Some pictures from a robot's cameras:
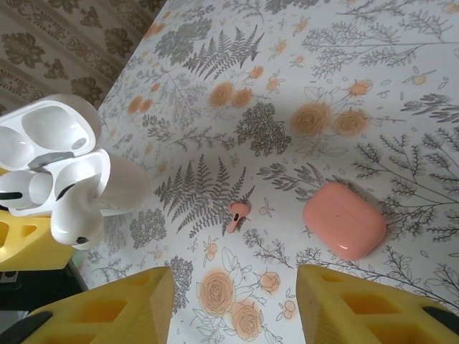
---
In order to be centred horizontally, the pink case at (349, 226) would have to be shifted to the left.
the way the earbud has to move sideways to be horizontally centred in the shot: right.
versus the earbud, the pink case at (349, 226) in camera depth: farther
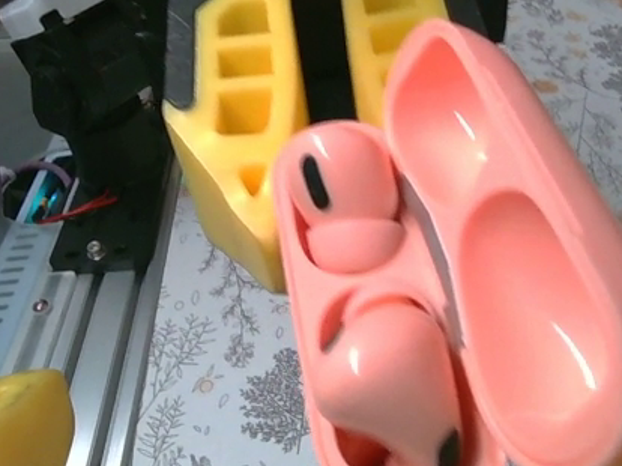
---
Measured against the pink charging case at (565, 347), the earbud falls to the left in the image.
